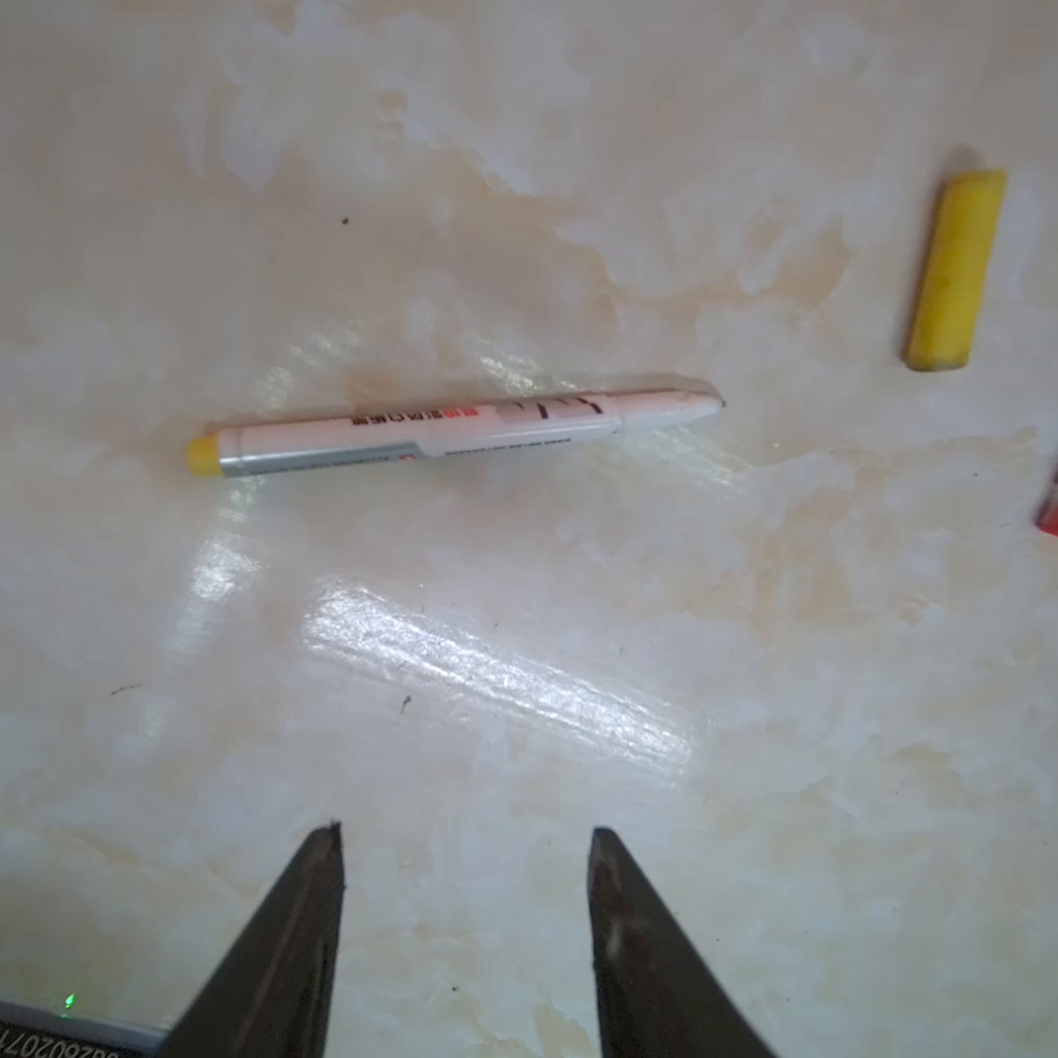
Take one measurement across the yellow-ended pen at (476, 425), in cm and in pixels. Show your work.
True span ~ 13.3 cm
Edges: (186, 455), (723, 401)
Span in pixels = sqrt((723 - 186)**2 + (455 - 401)**2) = 540 px
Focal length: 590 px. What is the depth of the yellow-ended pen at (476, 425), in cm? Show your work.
Depth = focal length * true span / span in pixels = 590 * 13.3 / 540 = 14.5 cm
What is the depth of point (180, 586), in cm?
15.5
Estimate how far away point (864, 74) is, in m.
0.136
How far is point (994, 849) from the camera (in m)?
0.198
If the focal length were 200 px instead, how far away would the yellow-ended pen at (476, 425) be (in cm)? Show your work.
Depth = focal length * true span / span in pixels = 200 * 13.3 / 540 = 4.9 cm
